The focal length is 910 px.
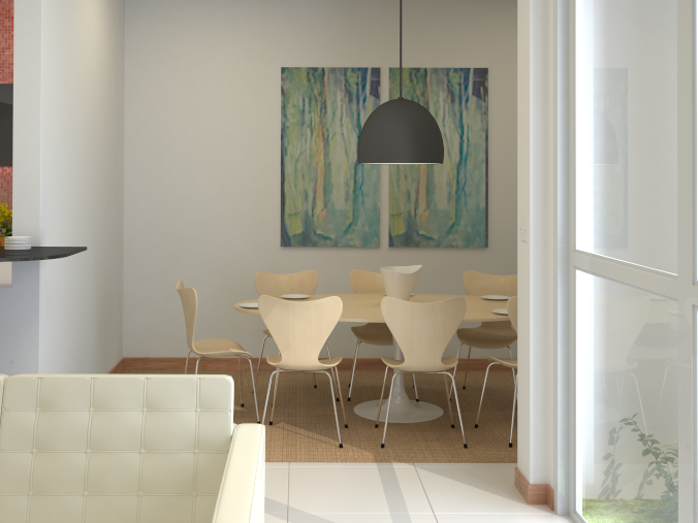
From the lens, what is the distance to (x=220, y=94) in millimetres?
7515

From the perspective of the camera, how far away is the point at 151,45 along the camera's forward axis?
7445mm

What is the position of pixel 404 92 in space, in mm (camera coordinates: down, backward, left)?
(-1414, -7578, -463)

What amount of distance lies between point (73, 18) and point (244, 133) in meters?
2.12

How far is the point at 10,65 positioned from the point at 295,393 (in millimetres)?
3596

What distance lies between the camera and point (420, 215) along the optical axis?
768 centimetres

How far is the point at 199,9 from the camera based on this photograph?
744cm

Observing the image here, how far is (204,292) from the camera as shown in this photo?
766cm

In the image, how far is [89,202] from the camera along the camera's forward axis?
20.6ft

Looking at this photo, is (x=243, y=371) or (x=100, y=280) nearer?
(x=100, y=280)

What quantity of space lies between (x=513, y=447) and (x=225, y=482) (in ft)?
11.0

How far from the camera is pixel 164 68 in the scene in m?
7.47

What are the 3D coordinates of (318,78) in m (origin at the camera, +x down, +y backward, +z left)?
(-1.52, -7.53, 0.25)

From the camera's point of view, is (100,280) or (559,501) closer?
(559,501)

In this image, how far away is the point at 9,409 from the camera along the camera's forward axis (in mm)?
3109

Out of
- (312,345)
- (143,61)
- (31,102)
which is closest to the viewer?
(31,102)

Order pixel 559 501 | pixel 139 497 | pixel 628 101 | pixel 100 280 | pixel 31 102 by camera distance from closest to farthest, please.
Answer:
pixel 139 497, pixel 628 101, pixel 559 501, pixel 31 102, pixel 100 280

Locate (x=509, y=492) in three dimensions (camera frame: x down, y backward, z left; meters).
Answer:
(1.17, -4.87, -0.81)

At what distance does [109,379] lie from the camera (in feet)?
10.3

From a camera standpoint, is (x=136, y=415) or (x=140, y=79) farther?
(x=140, y=79)

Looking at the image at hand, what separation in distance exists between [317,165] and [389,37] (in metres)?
1.24

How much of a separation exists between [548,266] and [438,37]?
3.52 m

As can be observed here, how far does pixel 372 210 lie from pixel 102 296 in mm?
2309
